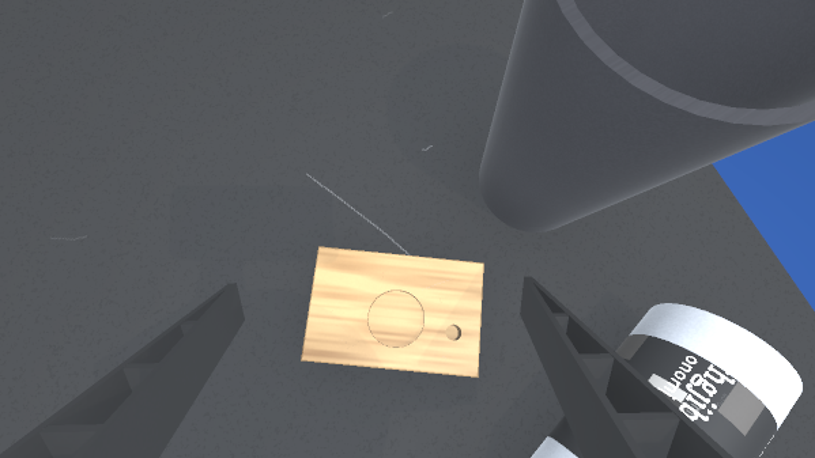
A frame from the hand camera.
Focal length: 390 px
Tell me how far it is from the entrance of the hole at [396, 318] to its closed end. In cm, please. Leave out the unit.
0.4
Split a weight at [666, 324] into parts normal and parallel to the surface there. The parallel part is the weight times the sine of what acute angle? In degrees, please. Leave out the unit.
71
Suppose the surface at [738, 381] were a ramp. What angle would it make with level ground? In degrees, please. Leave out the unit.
10
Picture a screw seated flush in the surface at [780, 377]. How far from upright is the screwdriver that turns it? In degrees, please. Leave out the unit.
11
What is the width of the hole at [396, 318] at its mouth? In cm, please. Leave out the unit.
2.1
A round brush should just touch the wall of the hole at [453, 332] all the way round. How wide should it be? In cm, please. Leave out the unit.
0.6
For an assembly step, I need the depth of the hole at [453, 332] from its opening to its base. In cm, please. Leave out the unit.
0.8
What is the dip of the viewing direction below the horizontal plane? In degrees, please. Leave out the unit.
74
